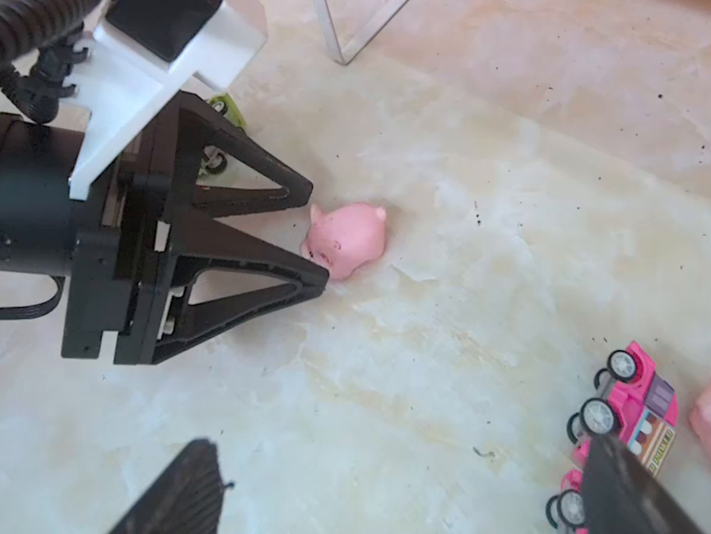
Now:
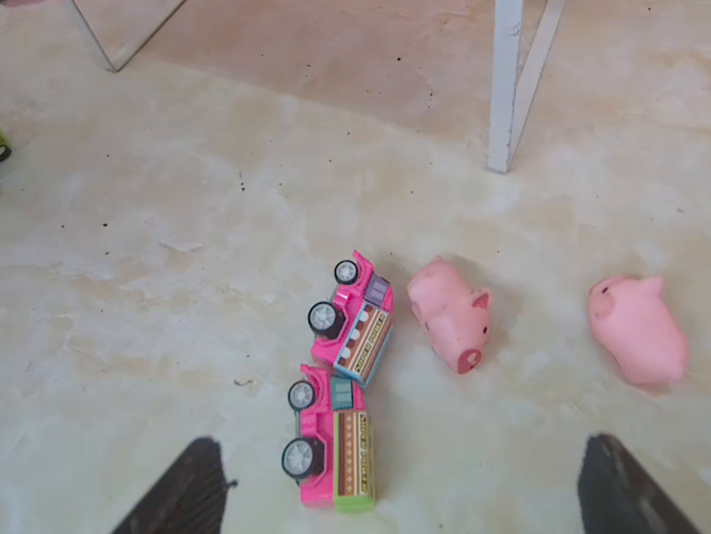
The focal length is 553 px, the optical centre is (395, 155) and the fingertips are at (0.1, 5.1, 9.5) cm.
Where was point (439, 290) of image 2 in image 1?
out of view
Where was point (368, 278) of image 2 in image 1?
[649, 379]
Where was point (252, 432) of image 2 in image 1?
[497, 517]
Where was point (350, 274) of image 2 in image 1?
[627, 368]
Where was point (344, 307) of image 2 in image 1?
[622, 410]
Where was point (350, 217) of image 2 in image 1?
[605, 283]
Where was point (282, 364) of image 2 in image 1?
[528, 444]
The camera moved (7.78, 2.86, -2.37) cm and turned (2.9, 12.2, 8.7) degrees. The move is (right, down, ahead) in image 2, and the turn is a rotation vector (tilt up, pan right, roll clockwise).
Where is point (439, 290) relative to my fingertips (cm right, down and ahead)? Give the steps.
Match in image 1: out of view, so can't triangulate
Depth by eye ≈ 24.7 cm
Right of the camera ≈ 2.0 cm
Down from the camera ≈ 5.6 cm
From the fingertips = (right, down, depth) - fingertips = (2.0, 5.6, 24.7) - (0.1, 5.1, 9.5) = (1.9, 0.5, 15.2) cm
Between the fingers? no
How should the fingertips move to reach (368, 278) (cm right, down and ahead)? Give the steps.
Match in image 1: (649, 379)
Lens distortion: small
With the camera's turn undone = (649, 379) rotated by (-2.9, -12.2, -8.7) degrees = (551, 363)
Shift in x = 551 - 368 = 183 px
Pixels from centre = 551 - 395 = 156 px
Depth = (focal length * move right - pixels from centre * move ahead) / shift = (553 * 7.78 - 156 * (-2.37)) / 183 = (4302.34 - (-369.72)) / 183 = 4672.06 / 183 = 25.5 cm
Right of the camera ≈ -1.2 cm
Down from the camera ≈ 5.3 cm
From the fingertips = (right, down, depth) - fingertips = (-1.2, 5.3, 25.5) - (0.1, 5.1, 9.5) = (-1.3, 0.2, 16.0) cm
Between the fingers? no
